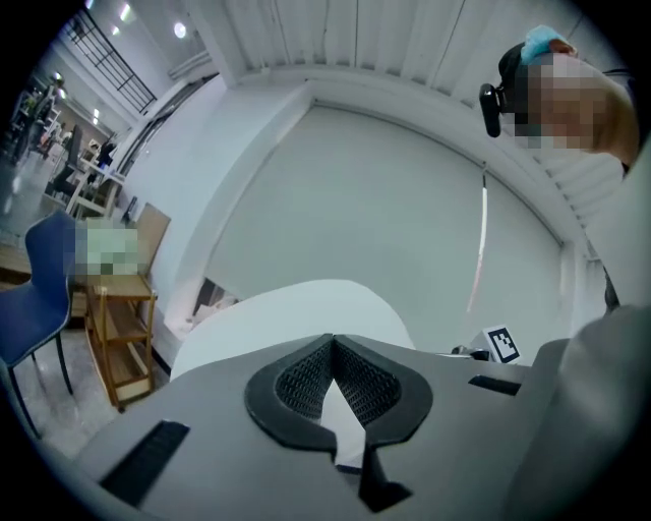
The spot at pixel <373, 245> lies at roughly 837 millimetres from the camera.
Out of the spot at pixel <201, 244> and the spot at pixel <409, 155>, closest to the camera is the spot at pixel <201, 244>.
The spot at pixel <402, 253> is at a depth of 820 millimetres.
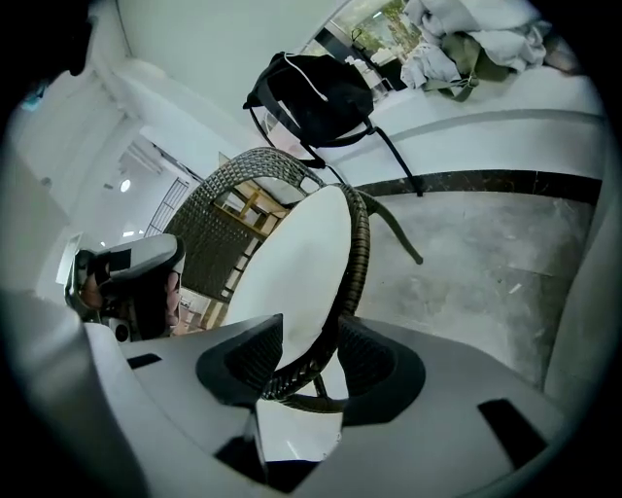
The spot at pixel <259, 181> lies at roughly 1318 millimetres from the camera.
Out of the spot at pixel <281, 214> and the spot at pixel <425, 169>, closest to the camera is the spot at pixel <425, 169>.
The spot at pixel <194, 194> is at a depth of 391 millimetres.
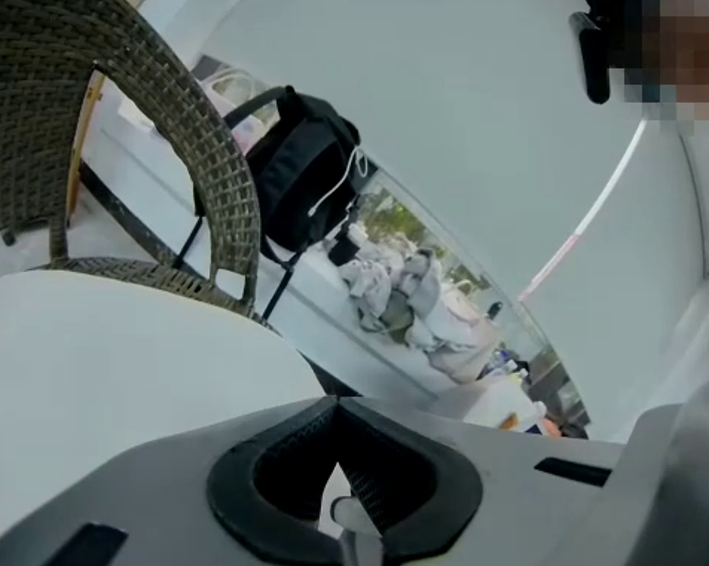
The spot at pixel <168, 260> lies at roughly 645 millimetres from the camera.
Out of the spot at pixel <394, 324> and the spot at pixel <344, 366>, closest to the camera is the spot at pixel <394, 324>.
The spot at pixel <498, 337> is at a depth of 701 millimetres.
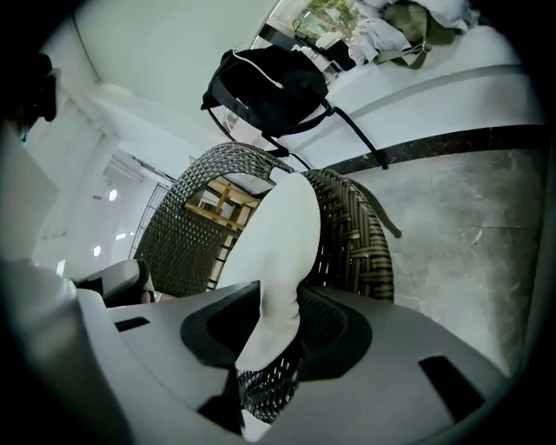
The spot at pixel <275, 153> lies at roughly 601 millimetres from the camera.
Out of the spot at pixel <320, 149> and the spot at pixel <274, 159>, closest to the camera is the spot at pixel <274, 159>.
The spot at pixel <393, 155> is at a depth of 399 millimetres.
